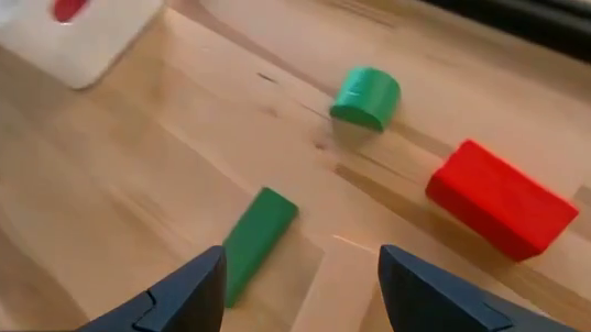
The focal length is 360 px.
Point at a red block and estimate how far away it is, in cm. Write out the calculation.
Location: (498, 201)
Opposite edges: (478, 232), (520, 173)
Size in the image = √((520 − 478)² + (232 − 173)²) = 72 px
True size ≈ 3.7 cm
Distance from the camera = focal length × true size / size in the image = 360 × 3.7 / 72 = 18.5 cm
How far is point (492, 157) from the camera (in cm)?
18.1
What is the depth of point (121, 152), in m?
0.282
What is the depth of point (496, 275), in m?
0.190
